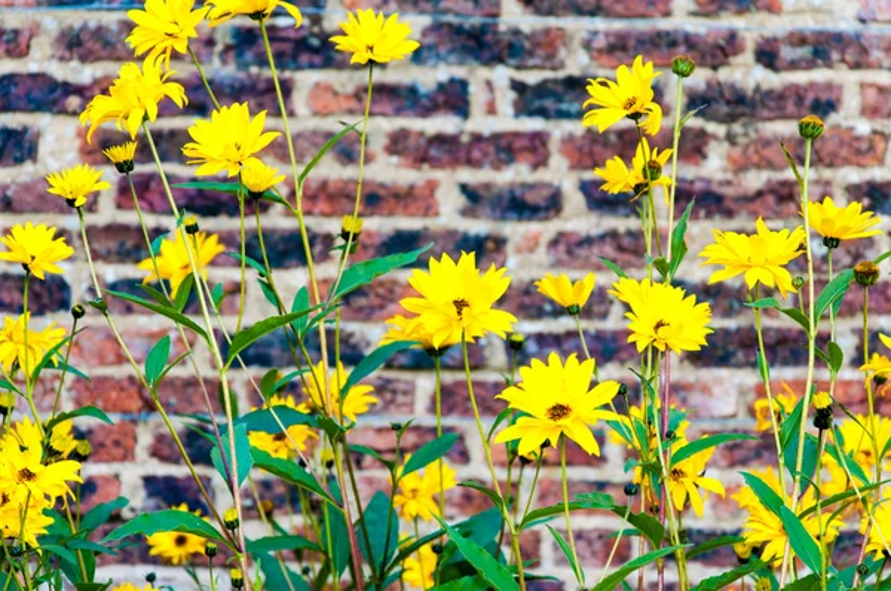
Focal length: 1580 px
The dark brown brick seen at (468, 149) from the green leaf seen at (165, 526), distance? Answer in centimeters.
Best guess: 81 cm.

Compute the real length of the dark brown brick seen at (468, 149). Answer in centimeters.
20 cm or so.

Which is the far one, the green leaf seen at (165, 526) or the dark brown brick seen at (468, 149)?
The dark brown brick is deeper.

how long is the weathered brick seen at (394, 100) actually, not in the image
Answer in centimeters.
20 cm or so.

